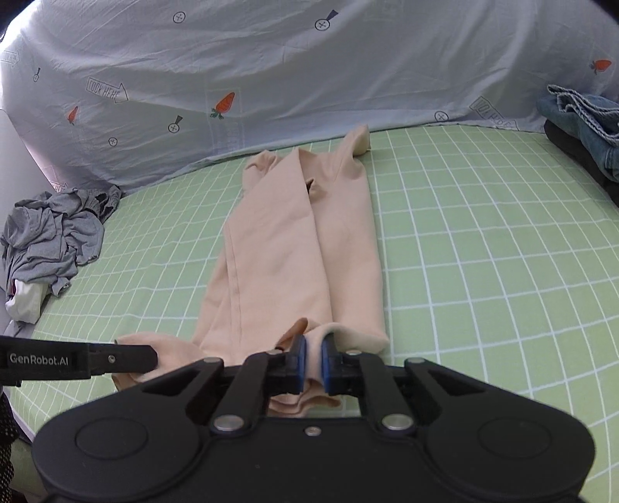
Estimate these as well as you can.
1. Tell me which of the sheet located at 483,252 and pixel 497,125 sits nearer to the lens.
sheet located at 483,252
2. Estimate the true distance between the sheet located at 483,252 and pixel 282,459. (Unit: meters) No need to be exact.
0.29
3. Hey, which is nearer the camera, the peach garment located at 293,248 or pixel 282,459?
pixel 282,459
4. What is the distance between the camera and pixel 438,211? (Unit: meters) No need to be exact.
0.33
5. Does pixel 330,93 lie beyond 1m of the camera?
no
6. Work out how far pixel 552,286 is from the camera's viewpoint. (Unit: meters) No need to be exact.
0.22
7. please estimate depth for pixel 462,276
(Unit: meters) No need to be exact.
0.26
